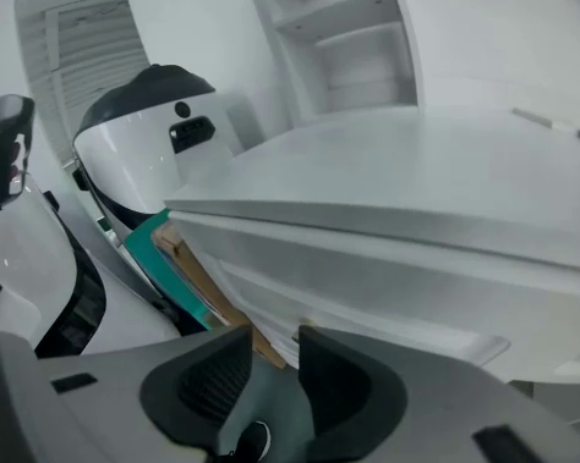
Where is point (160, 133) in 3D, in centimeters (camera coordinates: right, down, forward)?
(-34.8, -27.2, 40.1)

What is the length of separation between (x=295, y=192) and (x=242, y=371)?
0.109 metres

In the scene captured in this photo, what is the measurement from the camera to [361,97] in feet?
1.604

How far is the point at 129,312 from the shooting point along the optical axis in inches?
17.59

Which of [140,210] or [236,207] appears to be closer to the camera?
[236,207]

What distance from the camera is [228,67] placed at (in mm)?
622

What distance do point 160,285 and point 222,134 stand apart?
0.525 m

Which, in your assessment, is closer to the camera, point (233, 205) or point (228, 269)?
point (233, 205)

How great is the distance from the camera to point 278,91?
0.611 m

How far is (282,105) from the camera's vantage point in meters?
0.646

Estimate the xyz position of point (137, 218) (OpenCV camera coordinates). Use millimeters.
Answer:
(-439, -41, 433)

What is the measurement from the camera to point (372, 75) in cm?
43.6

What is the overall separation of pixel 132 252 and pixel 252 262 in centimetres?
33.4

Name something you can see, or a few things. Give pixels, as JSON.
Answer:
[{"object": "dark shoe", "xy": [251, 446]}, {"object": "drawer", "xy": [372, 275]}]

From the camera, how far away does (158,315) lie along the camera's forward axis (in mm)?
565

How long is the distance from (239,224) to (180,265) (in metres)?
0.214

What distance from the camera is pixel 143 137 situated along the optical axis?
368mm

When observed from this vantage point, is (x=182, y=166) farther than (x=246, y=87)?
No
